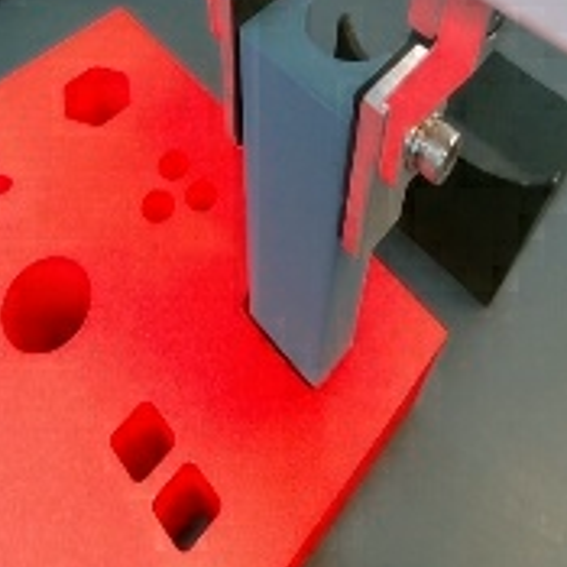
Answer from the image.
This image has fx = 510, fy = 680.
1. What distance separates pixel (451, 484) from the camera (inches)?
It's 9.1 in away.
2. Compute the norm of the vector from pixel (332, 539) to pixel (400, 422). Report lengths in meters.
roughly 0.050 m
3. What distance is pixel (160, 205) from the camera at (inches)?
Pixel (160, 205) sits about 9.2 in away.
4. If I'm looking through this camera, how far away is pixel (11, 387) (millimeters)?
Depth: 187 mm.
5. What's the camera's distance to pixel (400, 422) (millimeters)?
Approximately 233 mm.
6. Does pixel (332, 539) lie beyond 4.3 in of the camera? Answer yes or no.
yes
